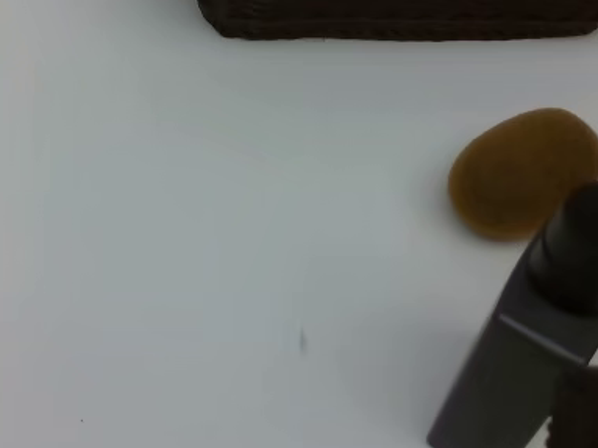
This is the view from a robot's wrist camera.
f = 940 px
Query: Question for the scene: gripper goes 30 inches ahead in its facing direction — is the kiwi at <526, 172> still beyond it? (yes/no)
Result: no
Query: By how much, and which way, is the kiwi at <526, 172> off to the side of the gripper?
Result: Maybe 15.8 centimeters to the right.
